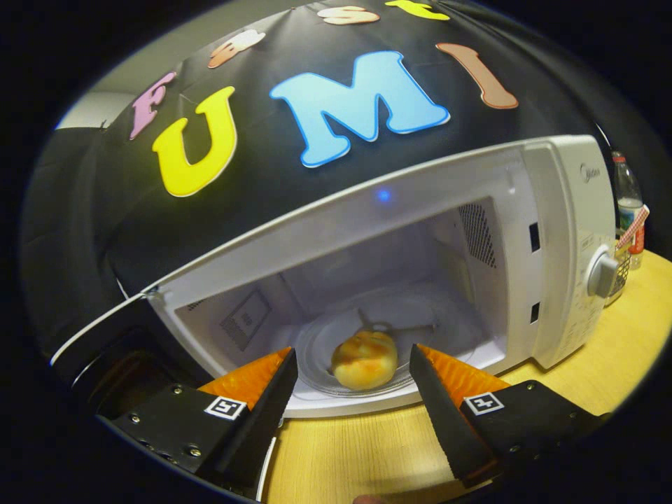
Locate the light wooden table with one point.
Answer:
(627, 336)

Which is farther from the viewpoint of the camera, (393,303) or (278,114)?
(278,114)

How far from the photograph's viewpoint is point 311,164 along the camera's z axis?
458mm

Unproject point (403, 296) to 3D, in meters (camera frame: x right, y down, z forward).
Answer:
(0.104, 0.078, 0.337)

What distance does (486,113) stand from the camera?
0.345 metres

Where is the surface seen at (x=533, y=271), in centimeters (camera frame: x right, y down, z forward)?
(14.6, 1.5, 12.4)

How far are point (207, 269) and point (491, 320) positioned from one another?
0.840ft

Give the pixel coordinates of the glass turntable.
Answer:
(389, 329)

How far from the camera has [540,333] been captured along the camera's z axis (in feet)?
0.438

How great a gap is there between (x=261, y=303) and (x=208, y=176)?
0.382 m

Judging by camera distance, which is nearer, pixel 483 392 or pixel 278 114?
pixel 483 392

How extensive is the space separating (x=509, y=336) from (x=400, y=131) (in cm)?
46.1

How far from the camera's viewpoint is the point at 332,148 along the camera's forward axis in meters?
0.442

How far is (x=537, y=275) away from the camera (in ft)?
0.404

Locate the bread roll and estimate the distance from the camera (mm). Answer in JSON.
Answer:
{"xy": [364, 360], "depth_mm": 183}

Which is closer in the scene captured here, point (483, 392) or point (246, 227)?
point (483, 392)

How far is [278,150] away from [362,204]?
0.431 metres

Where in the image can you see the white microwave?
[557, 231]

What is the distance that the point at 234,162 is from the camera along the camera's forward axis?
46.6cm

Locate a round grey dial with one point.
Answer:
[600, 274]

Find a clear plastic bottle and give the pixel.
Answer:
(627,196)

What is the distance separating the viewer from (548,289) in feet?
0.397

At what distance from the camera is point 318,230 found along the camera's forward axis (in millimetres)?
125
